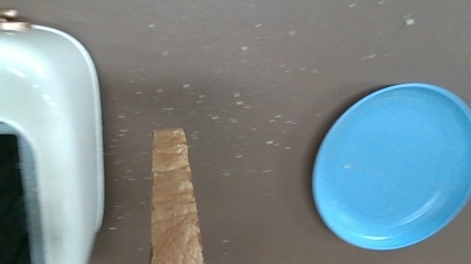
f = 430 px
Operator: Is the blue plate's width under 0.08 meters? Answer in JSON.
Robot: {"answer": false}
Operator: Could you estimate how far the toaster is from the camera, in m? Answer in JSON.
Robot: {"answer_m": 0.262}
Operator: Compute the norm of the vector from the blue plate at column 397, row 167 to the toaster at column 3, row 88. (in m) Answer in JSON.
Robot: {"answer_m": 0.419}
Operator: Can you tell how far the blue plate is from the camera, in m? Answer in JSON.
Robot: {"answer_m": 0.495}
